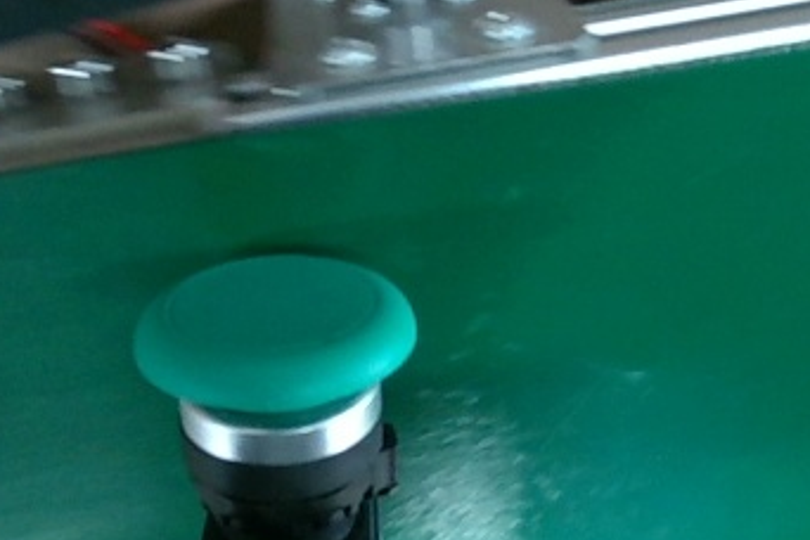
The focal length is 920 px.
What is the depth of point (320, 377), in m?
0.122
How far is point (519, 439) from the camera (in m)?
0.173
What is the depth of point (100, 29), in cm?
15.9
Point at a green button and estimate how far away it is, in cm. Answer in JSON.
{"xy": [268, 332], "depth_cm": 12.8}
